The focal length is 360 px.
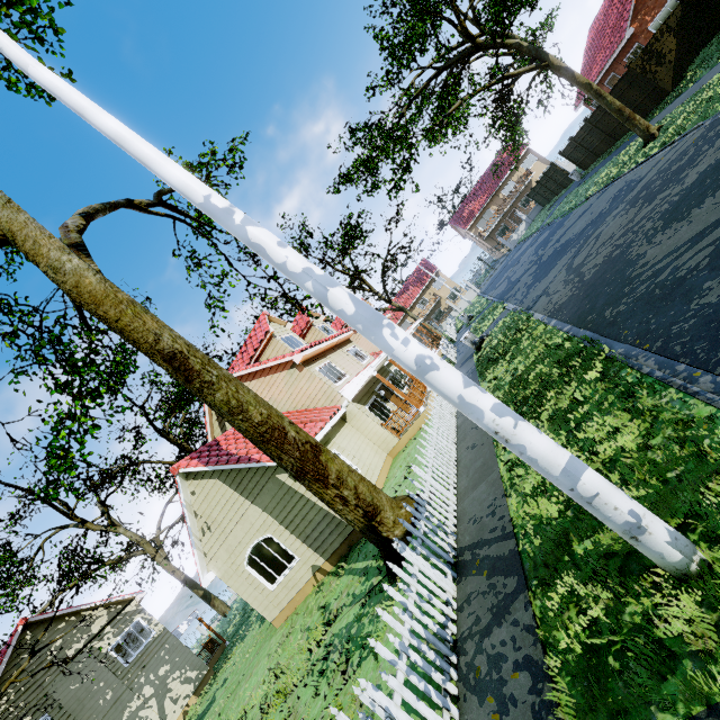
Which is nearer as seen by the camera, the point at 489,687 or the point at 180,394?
the point at 489,687

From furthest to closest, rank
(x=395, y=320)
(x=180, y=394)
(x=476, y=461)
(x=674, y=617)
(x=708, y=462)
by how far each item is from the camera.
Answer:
(x=395, y=320) → (x=180, y=394) → (x=476, y=461) → (x=708, y=462) → (x=674, y=617)

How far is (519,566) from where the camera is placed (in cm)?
437

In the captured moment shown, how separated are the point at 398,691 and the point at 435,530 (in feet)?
8.96

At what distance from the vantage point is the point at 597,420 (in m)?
5.02

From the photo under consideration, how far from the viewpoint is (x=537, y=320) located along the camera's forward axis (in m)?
11.5

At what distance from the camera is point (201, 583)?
1370 centimetres

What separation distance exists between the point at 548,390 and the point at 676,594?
4.47 meters

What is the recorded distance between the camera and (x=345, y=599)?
8883mm

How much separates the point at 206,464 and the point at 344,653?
7.82 meters

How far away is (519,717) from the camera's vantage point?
3143 millimetres

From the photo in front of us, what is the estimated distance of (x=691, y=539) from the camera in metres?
2.94

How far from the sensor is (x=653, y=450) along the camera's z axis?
3.90m

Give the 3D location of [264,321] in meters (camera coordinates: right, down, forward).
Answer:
(-4.67, -1.91, 17.67)

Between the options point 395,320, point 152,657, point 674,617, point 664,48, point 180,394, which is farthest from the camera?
point 395,320

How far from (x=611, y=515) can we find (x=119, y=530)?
4987cm

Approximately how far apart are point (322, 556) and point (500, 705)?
1001 centimetres

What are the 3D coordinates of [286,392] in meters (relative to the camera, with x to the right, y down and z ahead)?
(-3.51, 1.53, 17.16)

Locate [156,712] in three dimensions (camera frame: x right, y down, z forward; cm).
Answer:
(-1037, 1802, 1839)

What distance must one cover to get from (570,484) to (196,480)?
13.3m

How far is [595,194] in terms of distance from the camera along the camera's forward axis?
18.6 meters

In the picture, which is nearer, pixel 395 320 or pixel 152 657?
pixel 152 657

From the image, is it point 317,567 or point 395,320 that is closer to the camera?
point 317,567
